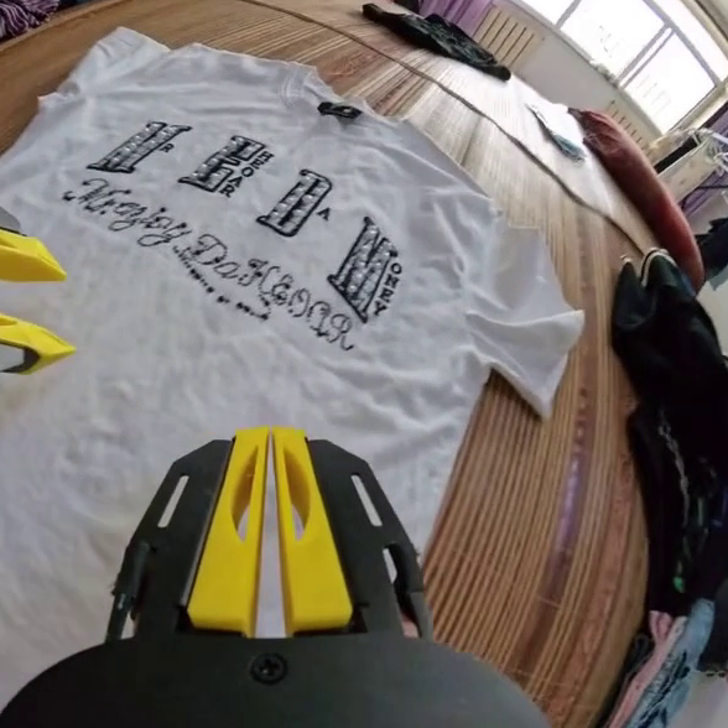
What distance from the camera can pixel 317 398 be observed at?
232 mm

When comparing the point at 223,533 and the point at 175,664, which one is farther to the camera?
the point at 223,533

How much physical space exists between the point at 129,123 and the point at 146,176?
9.9 centimetres

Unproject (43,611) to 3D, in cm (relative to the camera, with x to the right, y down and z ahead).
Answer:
(-17.2, 14.2, 10.6)

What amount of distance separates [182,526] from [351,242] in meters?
0.281

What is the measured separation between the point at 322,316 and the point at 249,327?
61 millimetres

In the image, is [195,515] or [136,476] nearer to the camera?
[195,515]

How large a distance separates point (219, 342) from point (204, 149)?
20.7 centimetres

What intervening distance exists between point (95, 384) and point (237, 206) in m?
0.183

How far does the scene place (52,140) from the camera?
205mm

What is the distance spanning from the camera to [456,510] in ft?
0.835

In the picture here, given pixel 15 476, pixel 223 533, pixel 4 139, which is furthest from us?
pixel 4 139

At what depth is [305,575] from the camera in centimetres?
6.2

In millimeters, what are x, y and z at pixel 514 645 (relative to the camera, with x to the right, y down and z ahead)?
(147, 231, 231)

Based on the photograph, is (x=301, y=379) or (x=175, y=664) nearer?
(x=175, y=664)

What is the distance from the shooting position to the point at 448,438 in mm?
267

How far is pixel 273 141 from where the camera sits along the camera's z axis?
31.1 centimetres

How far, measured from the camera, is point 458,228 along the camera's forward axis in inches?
14.68

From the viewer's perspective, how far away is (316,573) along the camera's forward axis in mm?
63

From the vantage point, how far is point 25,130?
0.194m

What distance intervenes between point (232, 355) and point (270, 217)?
0.133 m

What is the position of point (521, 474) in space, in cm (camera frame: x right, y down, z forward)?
(14.6, 9.4, 29.5)

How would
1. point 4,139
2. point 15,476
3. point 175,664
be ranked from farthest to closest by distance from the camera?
point 4,139, point 15,476, point 175,664
